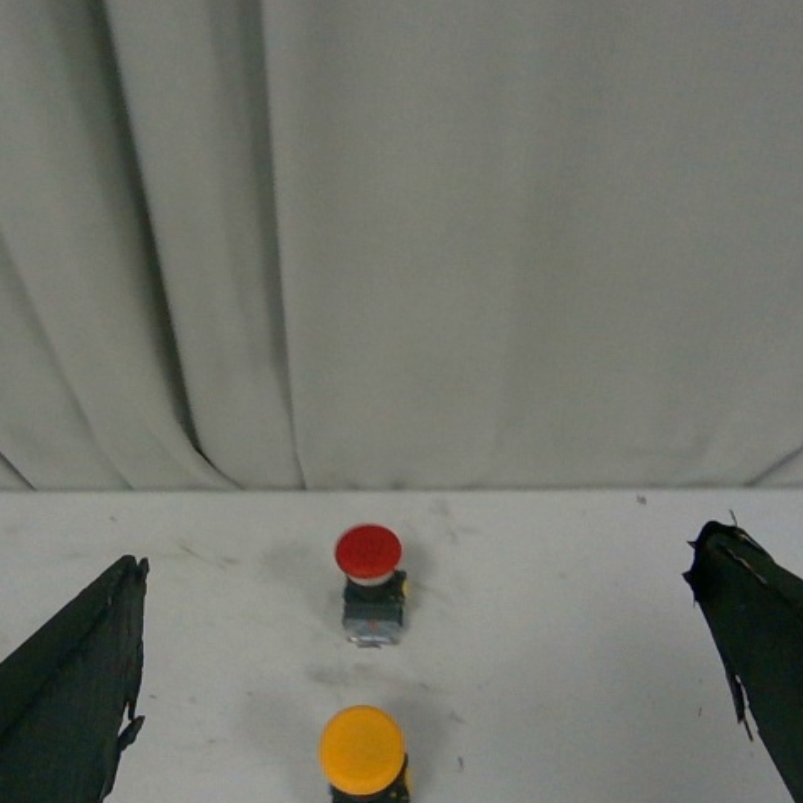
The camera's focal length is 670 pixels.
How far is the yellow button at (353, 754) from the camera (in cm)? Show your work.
Actual span ≈ 3.7 cm
Opposite edges: (319, 754), (407, 754)
Span in the image = 407 - 319 = 88 px
Distance from the camera = focal length * actual span / span in the image = 670 * 3.7 / 88 = 28.2 cm
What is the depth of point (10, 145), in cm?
31.8
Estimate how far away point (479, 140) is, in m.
0.313
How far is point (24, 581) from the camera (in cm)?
47.0
